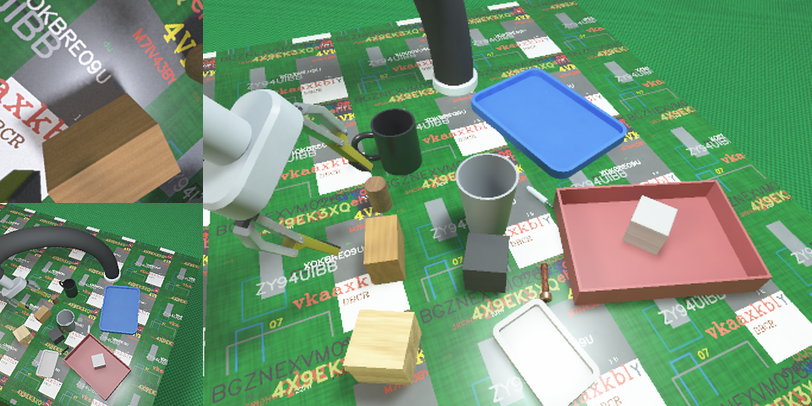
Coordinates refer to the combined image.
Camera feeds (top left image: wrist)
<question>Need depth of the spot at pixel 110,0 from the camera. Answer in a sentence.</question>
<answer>From where the picture was taken, the spot at pixel 110,0 is about 17.4 cm away.</answer>
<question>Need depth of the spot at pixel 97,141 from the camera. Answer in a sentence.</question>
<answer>From where the picture was taken, the spot at pixel 97,141 is about 16.4 cm away.</answer>
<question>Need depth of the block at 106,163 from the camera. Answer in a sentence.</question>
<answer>From where the picture was taken, the block at 106,163 is about 15.0 cm away.</answer>
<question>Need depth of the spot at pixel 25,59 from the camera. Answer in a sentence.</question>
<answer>From where the picture was taken, the spot at pixel 25,59 is about 17.5 cm away.</answer>
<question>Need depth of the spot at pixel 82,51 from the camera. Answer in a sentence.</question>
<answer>From where the picture was taken, the spot at pixel 82,51 is about 18.1 cm away.</answer>
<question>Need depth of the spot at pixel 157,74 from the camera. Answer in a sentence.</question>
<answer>From where the picture was taken, the spot at pixel 157,74 is about 20.0 cm away.</answer>
